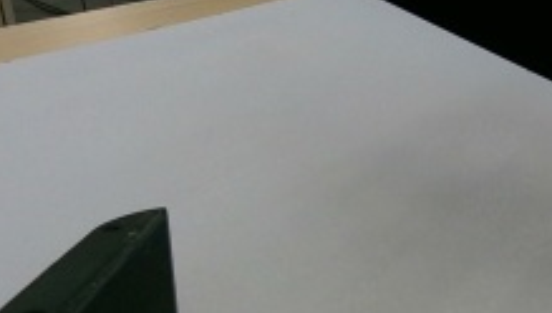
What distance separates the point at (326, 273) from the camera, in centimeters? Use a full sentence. The distance from the camera to the point at (326, 273) is 30.2 cm.
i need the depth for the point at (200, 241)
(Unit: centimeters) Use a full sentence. The point at (200, 241) lies at roughly 31.4 cm from the camera.
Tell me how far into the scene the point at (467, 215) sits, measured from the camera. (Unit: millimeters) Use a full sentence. The point at (467, 215) appears at a camera distance of 355 mm.
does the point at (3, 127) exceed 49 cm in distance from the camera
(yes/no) No.
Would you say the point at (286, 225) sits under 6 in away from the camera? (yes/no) No.
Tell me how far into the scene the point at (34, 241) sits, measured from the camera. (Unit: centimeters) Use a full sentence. The z-distance from the camera to the point at (34, 241) is 30.3 cm.
